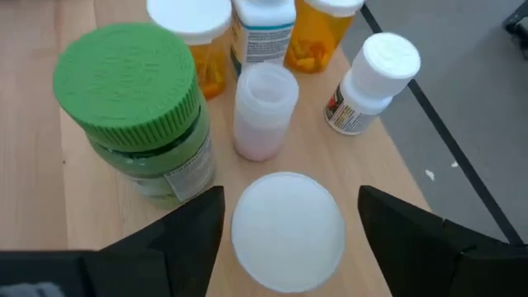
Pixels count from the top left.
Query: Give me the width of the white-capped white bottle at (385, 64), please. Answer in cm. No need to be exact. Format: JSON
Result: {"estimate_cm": 3}
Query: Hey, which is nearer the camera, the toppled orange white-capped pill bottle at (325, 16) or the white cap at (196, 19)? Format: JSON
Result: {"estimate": "white cap"}
